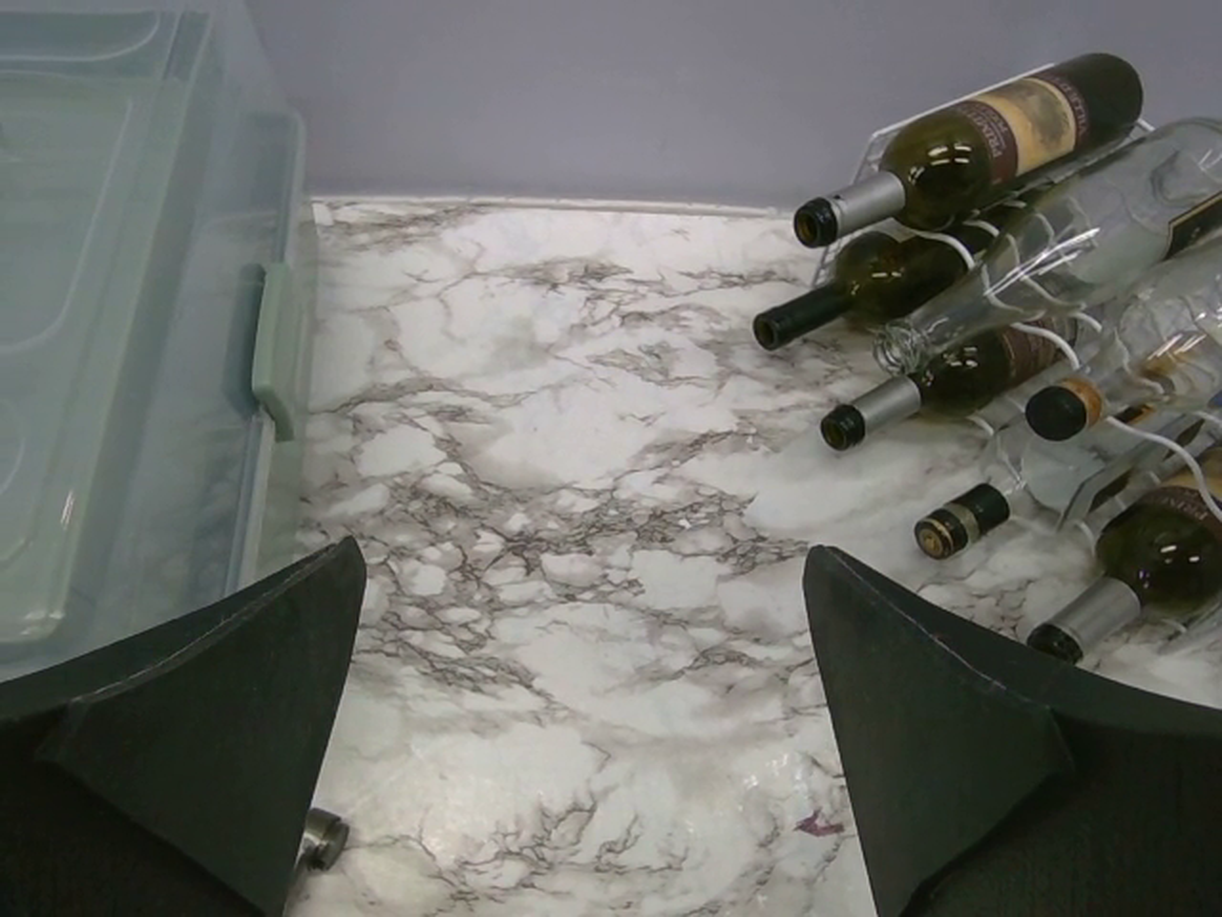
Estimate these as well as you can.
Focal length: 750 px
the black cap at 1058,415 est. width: 2.9 cm
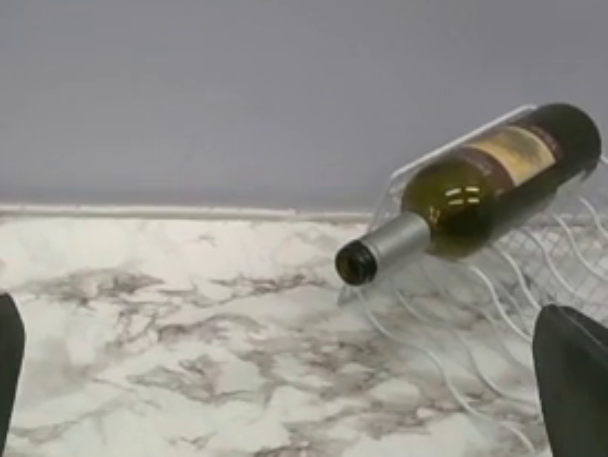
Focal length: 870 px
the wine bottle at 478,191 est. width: 6.9 cm
